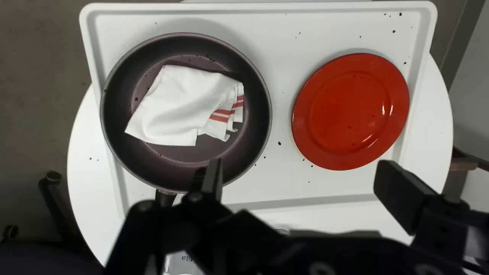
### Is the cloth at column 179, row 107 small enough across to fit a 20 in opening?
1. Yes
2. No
1.

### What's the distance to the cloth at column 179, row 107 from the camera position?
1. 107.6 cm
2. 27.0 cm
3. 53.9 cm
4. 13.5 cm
3.

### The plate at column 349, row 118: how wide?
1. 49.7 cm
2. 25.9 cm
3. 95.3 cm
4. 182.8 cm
2.

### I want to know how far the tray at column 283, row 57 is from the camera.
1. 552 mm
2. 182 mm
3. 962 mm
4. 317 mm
1.

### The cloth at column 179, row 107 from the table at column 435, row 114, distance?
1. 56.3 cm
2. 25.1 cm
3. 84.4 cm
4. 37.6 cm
1.

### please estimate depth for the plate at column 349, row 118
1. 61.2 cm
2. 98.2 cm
1.

